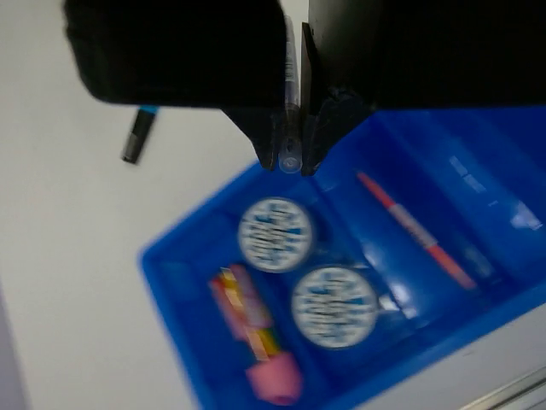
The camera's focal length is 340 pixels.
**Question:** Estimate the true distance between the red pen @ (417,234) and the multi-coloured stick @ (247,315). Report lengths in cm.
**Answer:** 17.2cm.

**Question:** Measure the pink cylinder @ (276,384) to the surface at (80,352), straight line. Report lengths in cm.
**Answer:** 29.5cm.

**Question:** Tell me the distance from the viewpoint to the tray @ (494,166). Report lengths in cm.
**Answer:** 29.2cm.

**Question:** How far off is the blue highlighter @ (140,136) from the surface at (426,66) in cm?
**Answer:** 45.9cm.

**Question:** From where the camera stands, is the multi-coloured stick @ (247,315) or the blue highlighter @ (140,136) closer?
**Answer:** The multi-coloured stick.

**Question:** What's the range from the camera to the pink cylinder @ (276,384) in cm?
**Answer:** 28.7cm.

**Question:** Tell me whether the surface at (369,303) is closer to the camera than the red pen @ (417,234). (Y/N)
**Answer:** Y.

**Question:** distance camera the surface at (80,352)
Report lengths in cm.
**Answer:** 43.2cm.

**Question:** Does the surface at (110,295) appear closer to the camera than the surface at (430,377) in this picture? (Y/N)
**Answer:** N.

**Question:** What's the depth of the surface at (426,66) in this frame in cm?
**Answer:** 3.1cm.

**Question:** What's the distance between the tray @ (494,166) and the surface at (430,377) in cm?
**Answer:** 19.2cm.

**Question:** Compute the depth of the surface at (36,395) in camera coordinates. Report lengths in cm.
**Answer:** 44.6cm.

